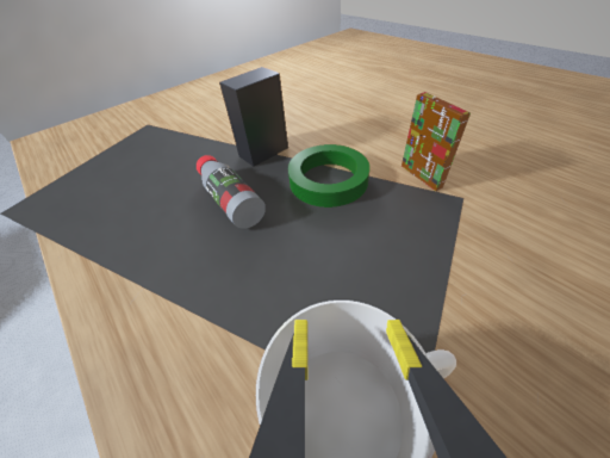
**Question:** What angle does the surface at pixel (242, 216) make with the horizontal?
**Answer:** 90 degrees

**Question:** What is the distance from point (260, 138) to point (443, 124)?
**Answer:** 24.0 centimetres

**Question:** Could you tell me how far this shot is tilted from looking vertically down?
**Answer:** 43 degrees

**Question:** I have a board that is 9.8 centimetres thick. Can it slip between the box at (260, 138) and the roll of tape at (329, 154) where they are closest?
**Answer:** No

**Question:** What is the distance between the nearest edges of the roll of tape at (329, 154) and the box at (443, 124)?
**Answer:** 5.3 centimetres

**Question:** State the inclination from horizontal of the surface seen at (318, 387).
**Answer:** 0 degrees

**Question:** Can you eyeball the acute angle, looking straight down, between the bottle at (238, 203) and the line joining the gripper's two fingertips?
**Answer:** 54 degrees

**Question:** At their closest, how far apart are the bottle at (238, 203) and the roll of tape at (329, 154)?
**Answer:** 5.0 centimetres

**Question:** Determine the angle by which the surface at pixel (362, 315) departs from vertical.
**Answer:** 0 degrees

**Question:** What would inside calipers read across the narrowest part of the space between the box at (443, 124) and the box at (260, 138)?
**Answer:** 17.7 centimetres

